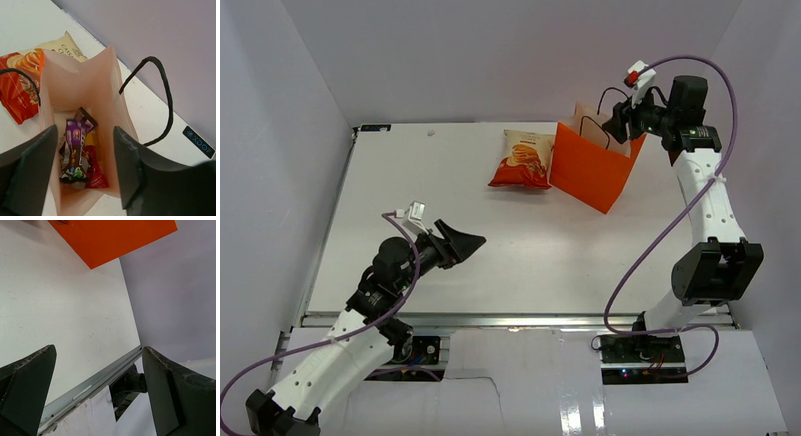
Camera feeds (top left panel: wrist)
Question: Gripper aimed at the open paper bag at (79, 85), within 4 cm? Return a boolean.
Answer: False

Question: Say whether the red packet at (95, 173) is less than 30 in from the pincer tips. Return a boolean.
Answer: True

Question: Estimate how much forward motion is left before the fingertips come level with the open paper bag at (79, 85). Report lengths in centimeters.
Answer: 14.4

